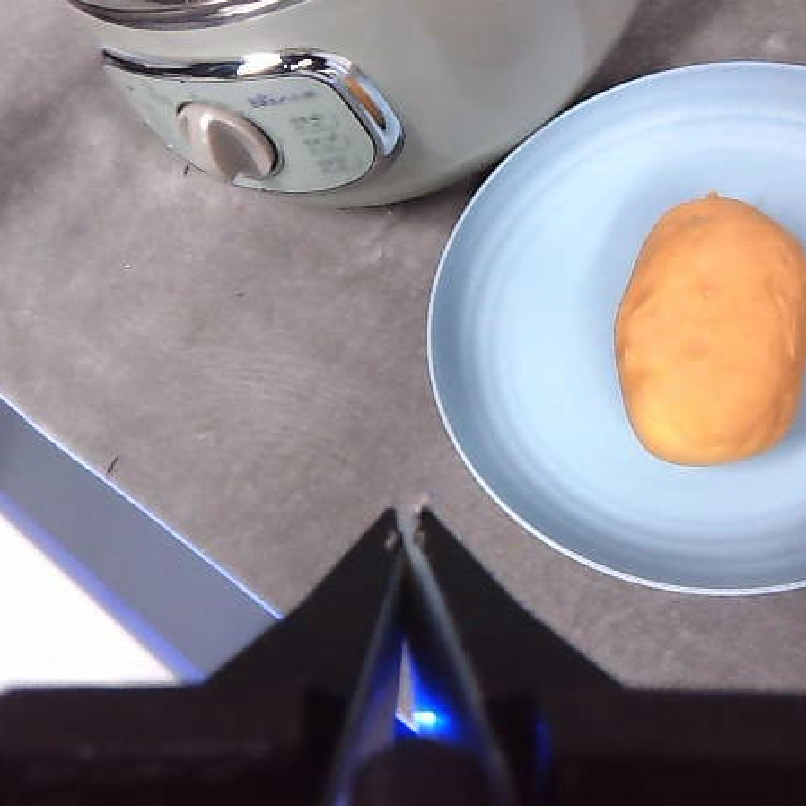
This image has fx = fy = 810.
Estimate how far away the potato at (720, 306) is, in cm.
26.5
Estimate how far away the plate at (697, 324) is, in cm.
30.6
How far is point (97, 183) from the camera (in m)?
0.452
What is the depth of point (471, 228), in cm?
33.2
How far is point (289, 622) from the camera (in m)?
0.091
